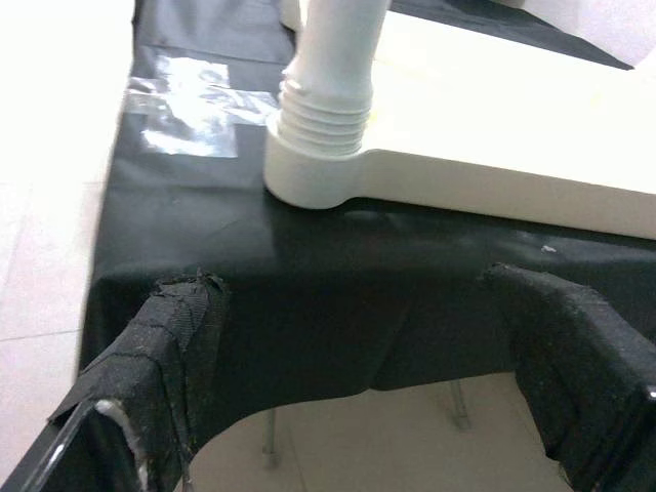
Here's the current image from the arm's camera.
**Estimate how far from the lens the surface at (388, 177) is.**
8.6 inches.

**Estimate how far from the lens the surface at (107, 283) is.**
5.7 inches.

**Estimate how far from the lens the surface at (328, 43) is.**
6.4 inches.

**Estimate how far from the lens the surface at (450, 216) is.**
9.2 inches.

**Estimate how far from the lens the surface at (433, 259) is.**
8.1 inches.

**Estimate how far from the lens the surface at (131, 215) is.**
6.5 inches.

